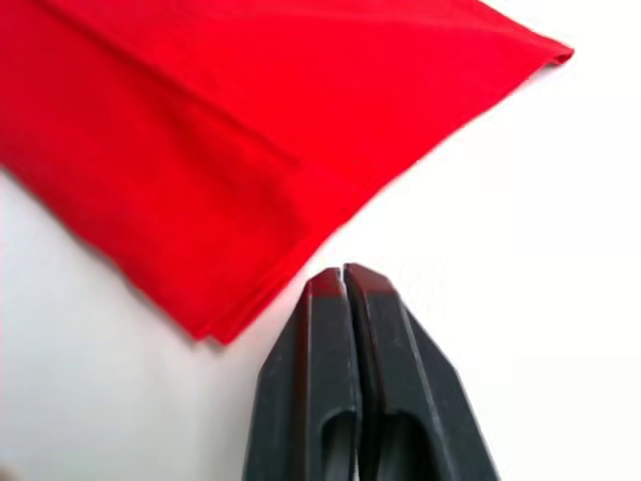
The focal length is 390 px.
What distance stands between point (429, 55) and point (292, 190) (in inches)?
4.23

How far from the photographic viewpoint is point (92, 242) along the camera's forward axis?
105 mm

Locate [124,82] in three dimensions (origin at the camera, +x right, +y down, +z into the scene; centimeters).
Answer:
(-6.9, -5.5, 13.8)

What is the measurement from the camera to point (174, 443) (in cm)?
8.6

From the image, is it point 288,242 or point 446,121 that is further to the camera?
point 446,121

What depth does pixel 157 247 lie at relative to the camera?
10.4 centimetres

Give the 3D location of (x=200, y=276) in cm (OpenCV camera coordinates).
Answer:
(-3.1, 1.0, 10.1)

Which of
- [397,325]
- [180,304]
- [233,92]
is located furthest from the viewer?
[233,92]

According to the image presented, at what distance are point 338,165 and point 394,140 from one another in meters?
0.03

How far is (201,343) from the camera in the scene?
0.10m

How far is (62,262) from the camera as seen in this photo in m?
0.11

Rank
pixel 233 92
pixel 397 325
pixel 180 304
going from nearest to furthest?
pixel 397 325
pixel 180 304
pixel 233 92

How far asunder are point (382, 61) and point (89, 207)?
12.8 cm

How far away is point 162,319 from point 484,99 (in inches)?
6.17

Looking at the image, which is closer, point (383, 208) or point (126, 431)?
point (126, 431)

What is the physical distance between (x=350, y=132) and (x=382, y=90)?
3.1cm

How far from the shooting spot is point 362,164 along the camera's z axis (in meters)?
0.13

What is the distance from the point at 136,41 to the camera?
0.15 metres

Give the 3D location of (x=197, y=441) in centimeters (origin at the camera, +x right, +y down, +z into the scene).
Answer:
(-2.7, 4.5, 8.7)

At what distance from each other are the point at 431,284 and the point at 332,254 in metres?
0.03

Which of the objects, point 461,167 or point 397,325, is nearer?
point 397,325

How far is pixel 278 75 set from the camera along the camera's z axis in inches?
5.96

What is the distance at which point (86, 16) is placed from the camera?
0.15 metres
